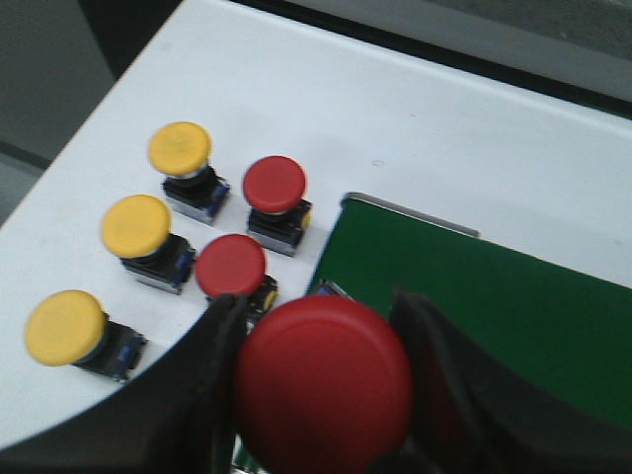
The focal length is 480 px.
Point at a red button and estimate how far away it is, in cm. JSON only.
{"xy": [323, 384], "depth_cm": 9.5}
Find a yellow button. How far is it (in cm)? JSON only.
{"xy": [66, 323], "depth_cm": 24.3}
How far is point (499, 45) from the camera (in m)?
0.390
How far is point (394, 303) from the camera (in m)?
0.124
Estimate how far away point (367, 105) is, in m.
0.399
